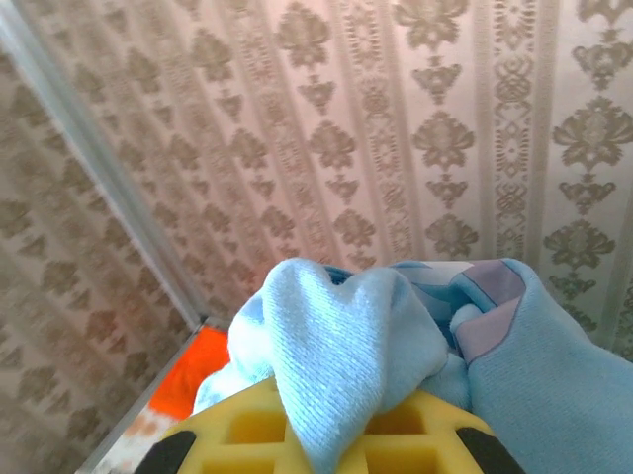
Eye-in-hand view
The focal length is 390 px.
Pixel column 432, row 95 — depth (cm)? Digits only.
40.7
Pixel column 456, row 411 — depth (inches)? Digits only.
2.7
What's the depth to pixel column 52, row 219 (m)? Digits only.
0.693
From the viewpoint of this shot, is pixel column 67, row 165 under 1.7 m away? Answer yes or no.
yes
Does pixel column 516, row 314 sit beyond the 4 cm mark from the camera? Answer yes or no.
yes
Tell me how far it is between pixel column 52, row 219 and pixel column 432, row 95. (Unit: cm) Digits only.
67.9
